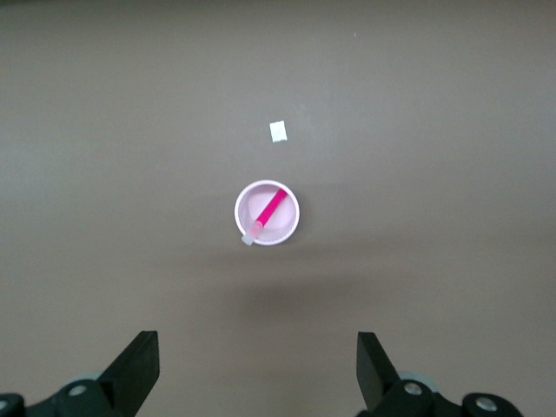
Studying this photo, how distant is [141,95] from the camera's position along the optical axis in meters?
0.543

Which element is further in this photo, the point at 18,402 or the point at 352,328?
the point at 352,328

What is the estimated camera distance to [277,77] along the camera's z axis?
0.531 meters

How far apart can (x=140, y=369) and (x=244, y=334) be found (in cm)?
48.8

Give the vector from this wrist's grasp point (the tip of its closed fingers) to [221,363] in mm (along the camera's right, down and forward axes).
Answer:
(-97, 210, 439)

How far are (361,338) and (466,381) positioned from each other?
0.590 meters

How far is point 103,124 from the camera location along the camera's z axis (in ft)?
1.809

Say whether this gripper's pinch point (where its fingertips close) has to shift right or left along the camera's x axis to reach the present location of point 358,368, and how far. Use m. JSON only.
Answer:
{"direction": "right", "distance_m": 0.045}

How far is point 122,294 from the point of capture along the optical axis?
1.934ft

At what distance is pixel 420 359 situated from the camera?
589 millimetres

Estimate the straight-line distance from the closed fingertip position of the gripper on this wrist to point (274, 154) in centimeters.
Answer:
41.4

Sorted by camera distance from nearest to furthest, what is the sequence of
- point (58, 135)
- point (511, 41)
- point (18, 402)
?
point (18, 402), point (511, 41), point (58, 135)

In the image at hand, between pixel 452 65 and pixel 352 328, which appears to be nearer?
pixel 452 65

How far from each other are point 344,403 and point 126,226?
49.8 centimetres

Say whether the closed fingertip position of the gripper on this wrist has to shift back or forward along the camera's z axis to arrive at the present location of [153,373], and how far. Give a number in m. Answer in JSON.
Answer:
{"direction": "back", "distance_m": 0.019}

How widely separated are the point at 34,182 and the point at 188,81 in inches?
12.45

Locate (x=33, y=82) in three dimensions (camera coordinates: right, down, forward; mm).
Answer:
(-405, -212, 546)

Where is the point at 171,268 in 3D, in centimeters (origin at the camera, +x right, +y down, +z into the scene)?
(-18.9, 9.8, 58.1)

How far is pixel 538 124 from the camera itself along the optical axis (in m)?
0.525

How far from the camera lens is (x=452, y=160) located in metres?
0.541

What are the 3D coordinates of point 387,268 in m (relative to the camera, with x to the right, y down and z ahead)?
(0.180, 0.094, 0.569)

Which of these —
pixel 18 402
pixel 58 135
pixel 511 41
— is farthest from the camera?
pixel 58 135

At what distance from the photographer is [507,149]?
1.753ft

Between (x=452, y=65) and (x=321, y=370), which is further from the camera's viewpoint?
(x=321, y=370)

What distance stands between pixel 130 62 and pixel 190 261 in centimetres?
33.9

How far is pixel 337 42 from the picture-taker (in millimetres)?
520

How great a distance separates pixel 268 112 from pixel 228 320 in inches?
14.22
